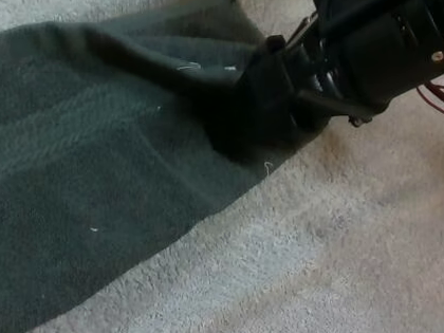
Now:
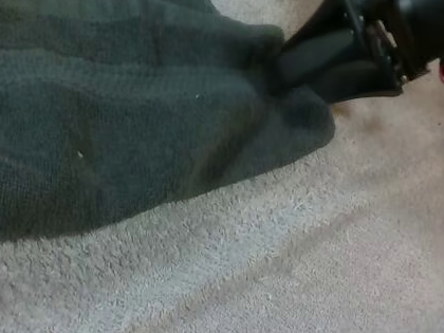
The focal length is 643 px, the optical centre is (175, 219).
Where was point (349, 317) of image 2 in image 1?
[390, 331]
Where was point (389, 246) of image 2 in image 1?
[431, 258]
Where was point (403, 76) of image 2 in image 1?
moved
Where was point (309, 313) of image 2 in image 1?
[349, 327]
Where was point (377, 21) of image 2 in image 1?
moved
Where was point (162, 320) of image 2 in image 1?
out of view
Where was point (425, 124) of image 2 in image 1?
out of view
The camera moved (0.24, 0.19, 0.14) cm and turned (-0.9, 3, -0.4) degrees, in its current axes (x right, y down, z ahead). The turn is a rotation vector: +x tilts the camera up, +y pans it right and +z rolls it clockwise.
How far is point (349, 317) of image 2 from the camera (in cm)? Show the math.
Match in image 1: (390, 331)
Lens distortion: small
Corrected for the turn = (390, 331) rotated by (0.9, -3, 0.4) degrees = (352, 320)
Disparity in x = 352 − 349 = 3 px, too small to triangulate
Depth ≈ 40.1 cm
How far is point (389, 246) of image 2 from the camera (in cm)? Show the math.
Match in image 1: (431, 258)
Lens distortion: small
Corrected for the turn = (431, 258) rotated by (0.9, -3, 0.4) degrees = (392, 249)
Disparity in x = 392 − 389 = 3 px, too small to triangulate
Depth ≈ 44.5 cm
